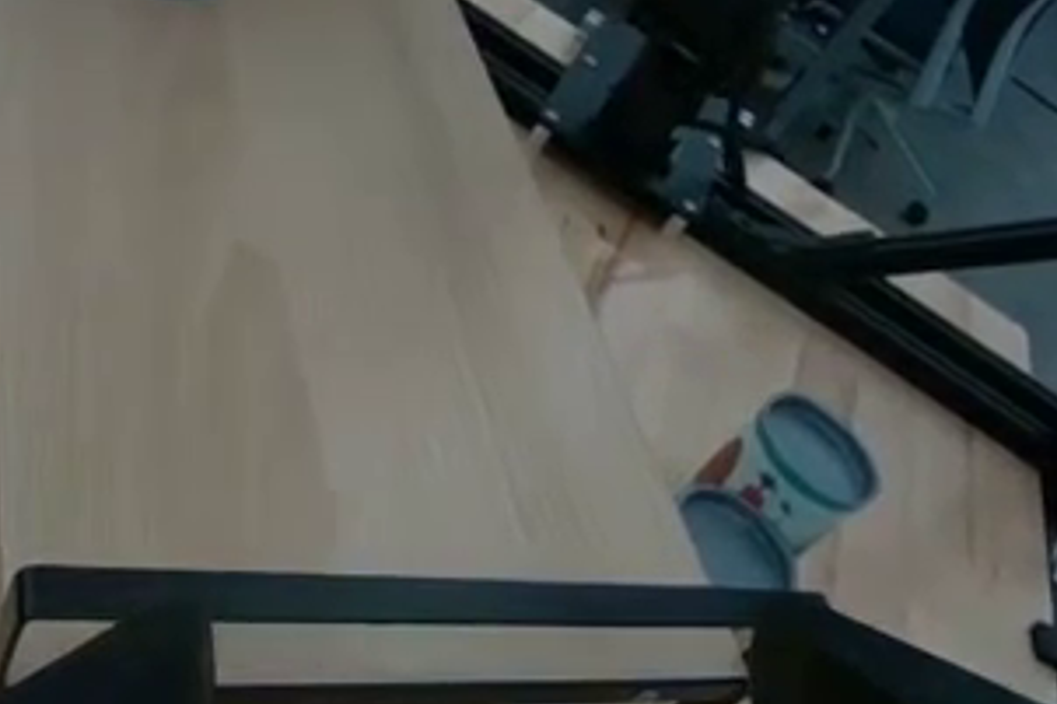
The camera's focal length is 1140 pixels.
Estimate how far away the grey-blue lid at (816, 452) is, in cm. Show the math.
True span ≈ 6.2 cm
Edge pixels: (768, 404), (867, 503)
Apparent span = sqrt((867 - 768)^2 + (503 - 404)^2) = 140 px
Distance = focal length * true span / apparent span = 1140 * 6.2 / 140 = 50.5 cm
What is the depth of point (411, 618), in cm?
23.1
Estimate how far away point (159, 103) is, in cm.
35.5
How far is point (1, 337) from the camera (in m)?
0.27
